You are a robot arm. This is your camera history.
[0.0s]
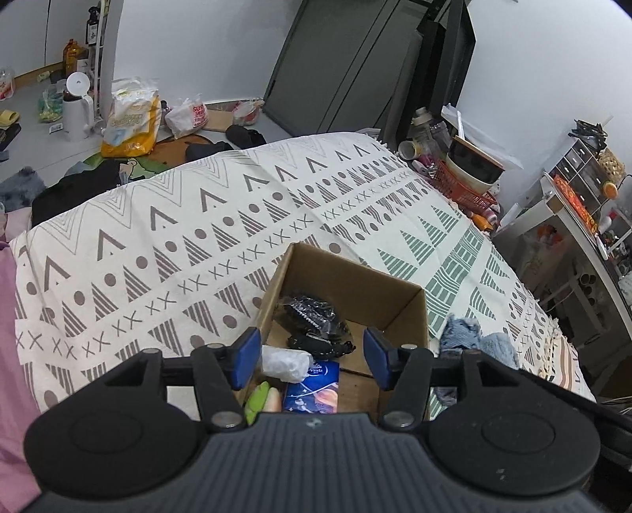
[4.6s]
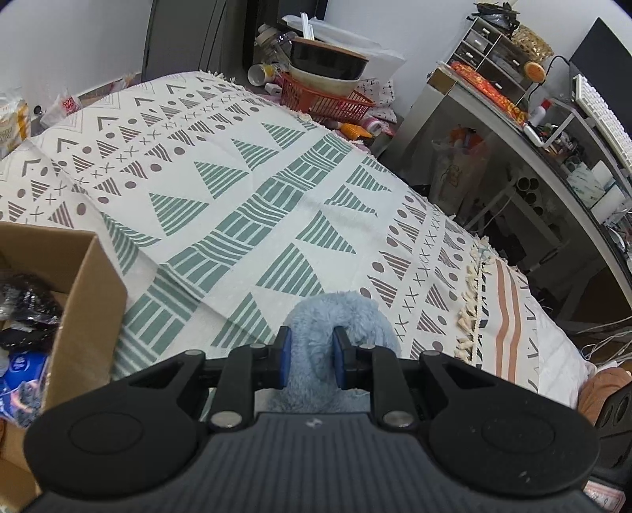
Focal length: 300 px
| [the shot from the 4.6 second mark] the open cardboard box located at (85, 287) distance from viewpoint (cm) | 14.8 |
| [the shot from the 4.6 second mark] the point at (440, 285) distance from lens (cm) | 39.2 |
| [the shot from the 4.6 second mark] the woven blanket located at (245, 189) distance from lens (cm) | 37.2 |
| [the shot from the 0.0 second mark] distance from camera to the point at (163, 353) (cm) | 26.5 |
